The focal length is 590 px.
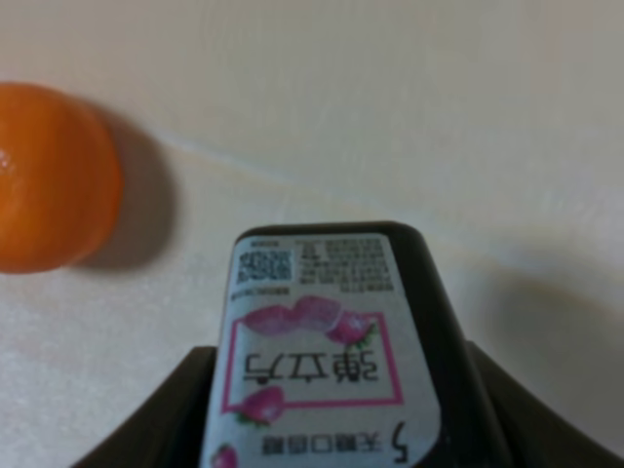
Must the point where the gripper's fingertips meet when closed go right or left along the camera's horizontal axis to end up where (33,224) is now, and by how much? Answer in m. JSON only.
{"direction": "left", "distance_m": 0.103}

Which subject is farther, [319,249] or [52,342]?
[52,342]

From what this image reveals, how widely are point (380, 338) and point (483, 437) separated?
2.0cm

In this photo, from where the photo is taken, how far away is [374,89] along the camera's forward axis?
24.0 cm

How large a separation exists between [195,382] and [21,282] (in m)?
0.219

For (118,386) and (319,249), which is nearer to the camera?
(319,249)

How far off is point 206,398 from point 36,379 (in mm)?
235

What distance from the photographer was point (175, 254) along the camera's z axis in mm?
270

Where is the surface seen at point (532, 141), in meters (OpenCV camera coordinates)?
(0.089, -0.038, 0.236)

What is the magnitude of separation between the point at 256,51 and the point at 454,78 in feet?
0.266

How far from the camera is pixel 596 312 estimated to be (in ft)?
0.815

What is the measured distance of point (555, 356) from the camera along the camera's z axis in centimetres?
25.6

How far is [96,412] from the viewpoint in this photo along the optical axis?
0.964 ft

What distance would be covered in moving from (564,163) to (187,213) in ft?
0.525

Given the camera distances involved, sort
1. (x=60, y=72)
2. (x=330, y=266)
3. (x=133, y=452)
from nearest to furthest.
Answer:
(x=133, y=452)
(x=330, y=266)
(x=60, y=72)

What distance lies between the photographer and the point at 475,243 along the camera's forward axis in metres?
0.249

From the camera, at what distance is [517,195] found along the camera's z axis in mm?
242

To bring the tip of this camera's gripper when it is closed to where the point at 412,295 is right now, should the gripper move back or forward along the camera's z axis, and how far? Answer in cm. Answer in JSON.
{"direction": "back", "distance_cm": 2.1}

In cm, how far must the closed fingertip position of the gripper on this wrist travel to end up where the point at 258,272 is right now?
3.4

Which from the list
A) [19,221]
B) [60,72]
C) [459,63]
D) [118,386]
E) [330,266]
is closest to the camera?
[330,266]

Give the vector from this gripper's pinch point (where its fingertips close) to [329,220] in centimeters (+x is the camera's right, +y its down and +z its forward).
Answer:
(0.4, -3.8, 13.8)

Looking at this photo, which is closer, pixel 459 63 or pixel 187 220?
pixel 459 63

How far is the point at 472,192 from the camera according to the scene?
0.244m

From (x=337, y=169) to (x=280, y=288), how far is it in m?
0.158

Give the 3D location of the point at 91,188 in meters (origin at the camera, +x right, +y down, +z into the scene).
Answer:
(-0.084, -0.019, 0.228)

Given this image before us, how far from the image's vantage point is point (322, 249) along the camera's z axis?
107 millimetres

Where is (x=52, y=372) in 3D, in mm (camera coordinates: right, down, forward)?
(-127, 67, 293)
